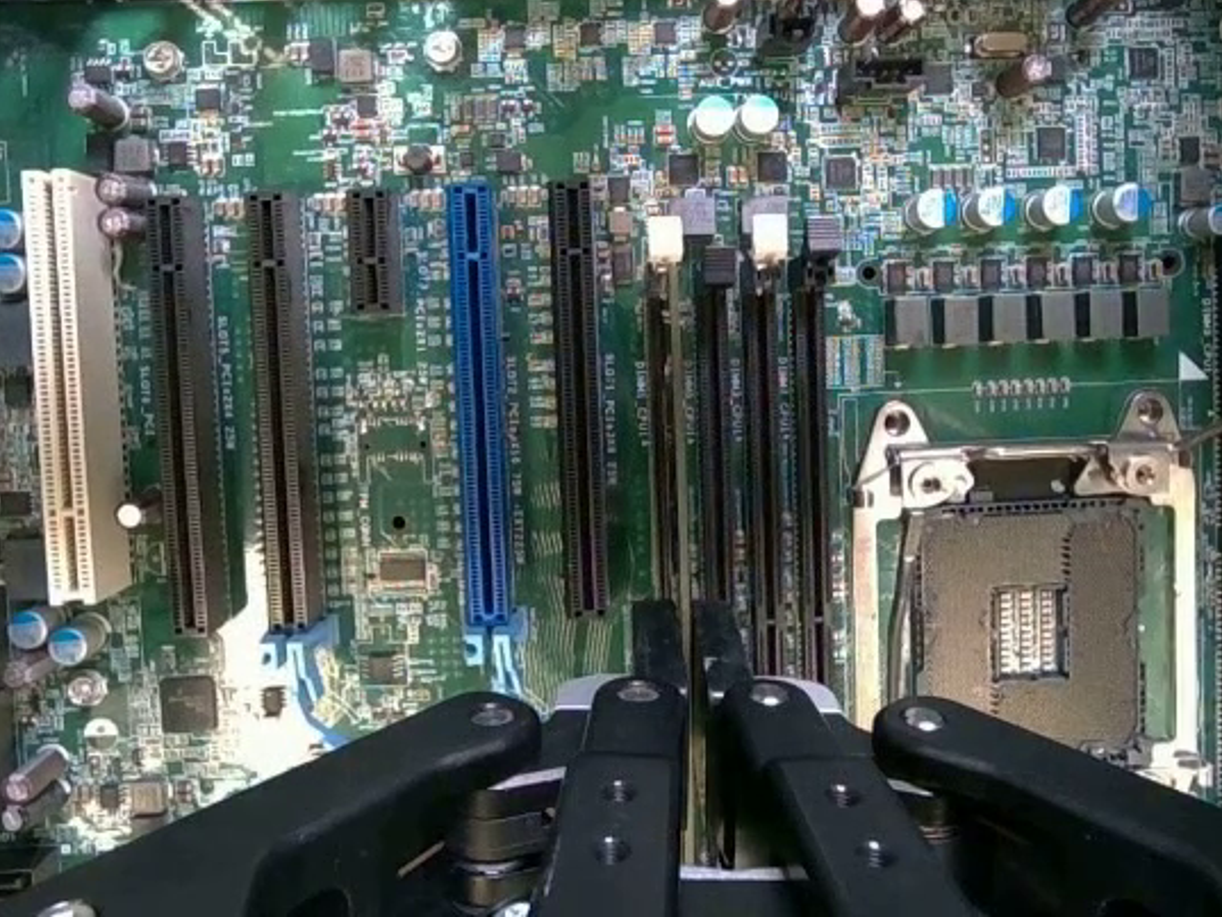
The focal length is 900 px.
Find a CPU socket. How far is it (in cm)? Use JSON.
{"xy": [1027, 624], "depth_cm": 19.6}
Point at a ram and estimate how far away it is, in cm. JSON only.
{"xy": [676, 508], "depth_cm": 19.1}
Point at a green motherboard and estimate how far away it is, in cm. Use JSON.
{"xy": [387, 488], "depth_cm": 19.4}
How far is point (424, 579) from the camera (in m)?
0.195
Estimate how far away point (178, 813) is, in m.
0.195
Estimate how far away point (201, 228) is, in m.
0.187
